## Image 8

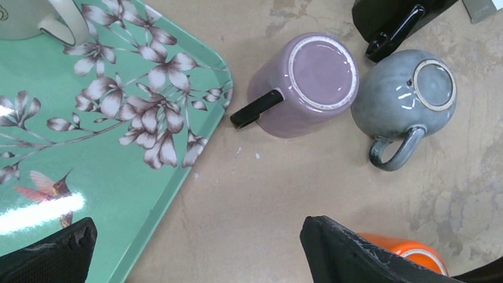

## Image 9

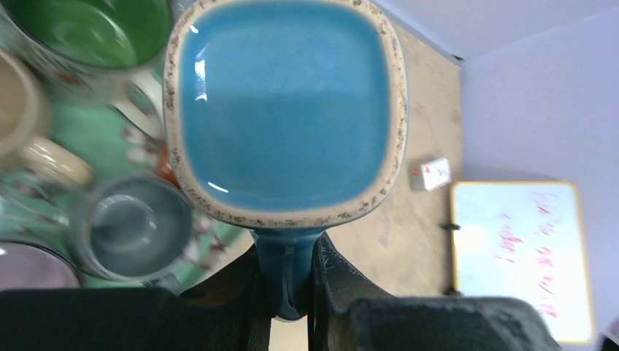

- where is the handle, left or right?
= left
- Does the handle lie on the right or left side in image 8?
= left
